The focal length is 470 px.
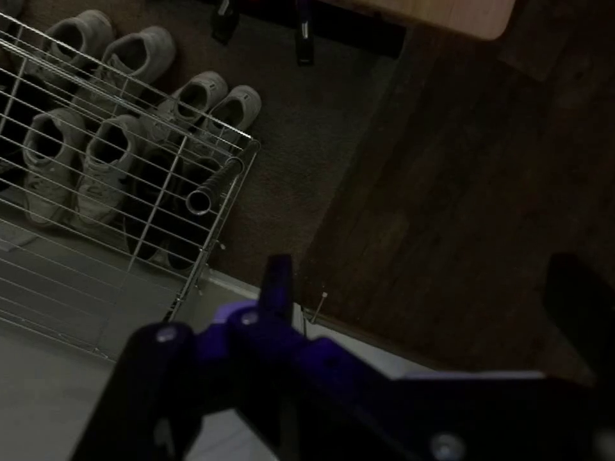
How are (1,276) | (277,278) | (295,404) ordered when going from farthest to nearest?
(1,276)
(277,278)
(295,404)

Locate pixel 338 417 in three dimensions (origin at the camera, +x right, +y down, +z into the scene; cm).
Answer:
(0.5, 3.2, 8.1)

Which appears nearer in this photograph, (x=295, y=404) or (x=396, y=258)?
(x=295, y=404)

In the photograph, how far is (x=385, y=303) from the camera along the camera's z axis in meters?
1.18

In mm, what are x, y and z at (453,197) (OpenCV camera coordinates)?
(352, -80, 1116)

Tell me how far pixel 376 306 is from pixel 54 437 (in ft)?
2.51

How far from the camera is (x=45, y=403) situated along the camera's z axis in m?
0.64

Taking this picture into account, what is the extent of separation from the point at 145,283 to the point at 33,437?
47.3cm

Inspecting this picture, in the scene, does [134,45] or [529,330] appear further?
[529,330]

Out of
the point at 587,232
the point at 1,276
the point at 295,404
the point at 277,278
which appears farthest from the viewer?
the point at 587,232

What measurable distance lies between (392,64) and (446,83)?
0.436 feet

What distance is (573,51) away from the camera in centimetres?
104.0

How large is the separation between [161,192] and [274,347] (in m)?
0.86

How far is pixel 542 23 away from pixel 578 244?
21.20 inches

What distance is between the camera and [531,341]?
121.1 cm

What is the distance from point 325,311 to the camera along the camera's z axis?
1177 mm

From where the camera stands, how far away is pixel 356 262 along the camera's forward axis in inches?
45.29

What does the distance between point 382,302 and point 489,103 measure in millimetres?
541

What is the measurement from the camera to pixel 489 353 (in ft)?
3.99

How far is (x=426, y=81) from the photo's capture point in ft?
3.44

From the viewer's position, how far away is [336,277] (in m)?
1.16

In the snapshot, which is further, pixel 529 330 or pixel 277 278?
pixel 529 330

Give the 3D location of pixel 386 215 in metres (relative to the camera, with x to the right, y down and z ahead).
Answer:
(0.191, -0.036, 1.123)
